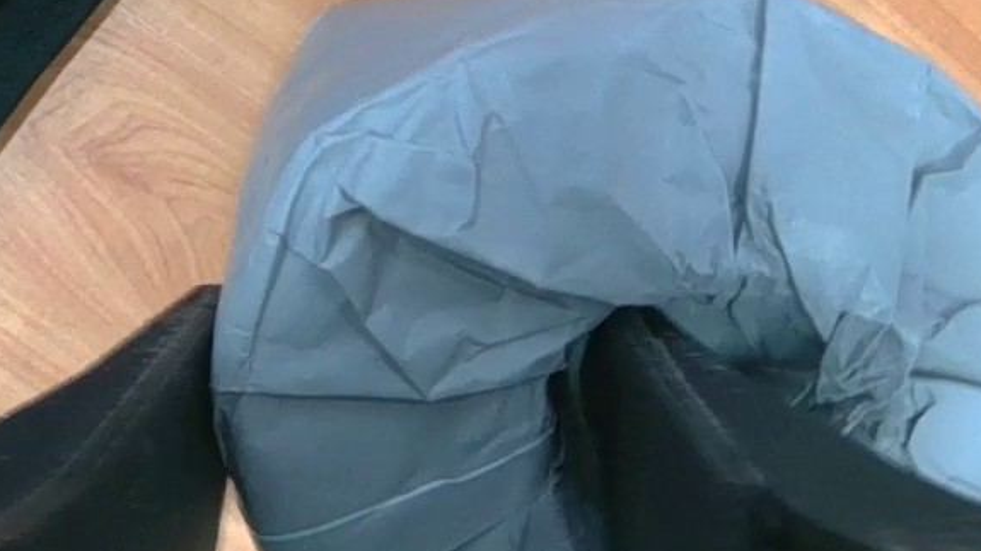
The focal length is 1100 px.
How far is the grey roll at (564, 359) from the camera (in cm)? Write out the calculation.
Real size: about 9.6 cm
Edge pixels: (260, 547), (976, 106)
Size in pixels = sqrt((976 - 260)^2 + (547 - 106)^2) = 841 px
Depth = focal length * real size / size in pixels = 1100 * 9.6 / 841 = 12.6 cm
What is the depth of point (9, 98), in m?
0.206
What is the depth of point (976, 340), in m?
0.126
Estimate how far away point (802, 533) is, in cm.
6.5
